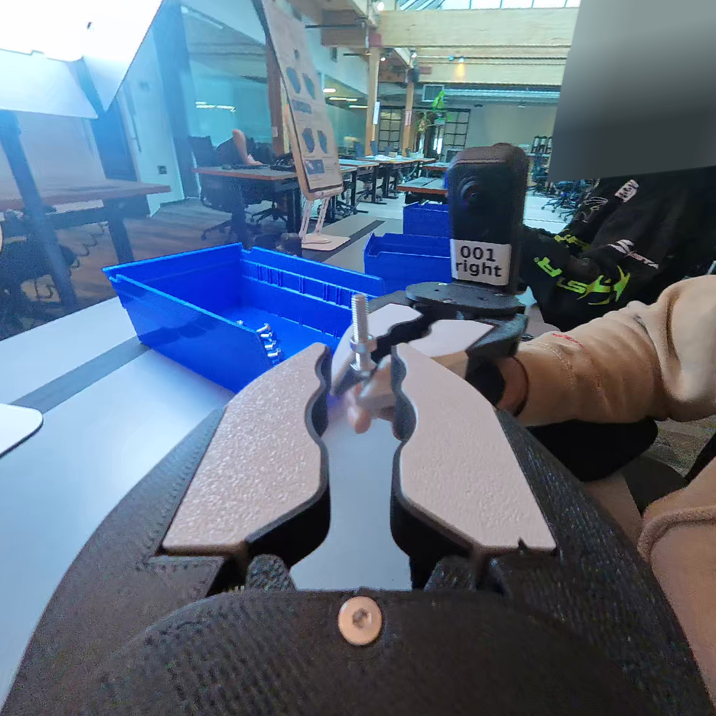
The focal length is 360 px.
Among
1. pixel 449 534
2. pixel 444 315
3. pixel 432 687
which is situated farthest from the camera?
pixel 444 315

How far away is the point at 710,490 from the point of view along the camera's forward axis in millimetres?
220

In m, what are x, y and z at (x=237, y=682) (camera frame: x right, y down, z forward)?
(-0.015, 0.040, 0.043)

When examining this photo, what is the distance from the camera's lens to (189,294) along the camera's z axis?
55.8 centimetres

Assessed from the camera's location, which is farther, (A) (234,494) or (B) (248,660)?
(A) (234,494)

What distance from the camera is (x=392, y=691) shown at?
42 mm

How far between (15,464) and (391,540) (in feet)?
1.068

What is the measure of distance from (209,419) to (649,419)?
0.430 m

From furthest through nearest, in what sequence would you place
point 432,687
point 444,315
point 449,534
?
point 444,315, point 449,534, point 432,687

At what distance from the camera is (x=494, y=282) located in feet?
0.815

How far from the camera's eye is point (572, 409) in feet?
1.061

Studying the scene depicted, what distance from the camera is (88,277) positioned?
2848mm

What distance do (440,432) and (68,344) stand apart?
0.582 meters

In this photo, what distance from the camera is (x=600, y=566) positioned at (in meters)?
0.058

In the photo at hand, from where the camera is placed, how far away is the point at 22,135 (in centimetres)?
347.7

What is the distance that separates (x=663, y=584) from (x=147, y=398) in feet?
1.538

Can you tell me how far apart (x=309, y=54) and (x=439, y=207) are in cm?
65.6

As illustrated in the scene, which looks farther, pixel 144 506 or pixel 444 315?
pixel 444 315

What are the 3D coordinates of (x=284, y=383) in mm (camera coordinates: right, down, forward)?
(-21, 8, 103)

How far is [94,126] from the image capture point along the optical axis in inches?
165.34

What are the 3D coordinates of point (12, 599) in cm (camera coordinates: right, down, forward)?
(-21.2, 14.9, 21.9)

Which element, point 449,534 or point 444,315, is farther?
point 444,315

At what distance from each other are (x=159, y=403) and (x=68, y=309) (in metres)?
0.411
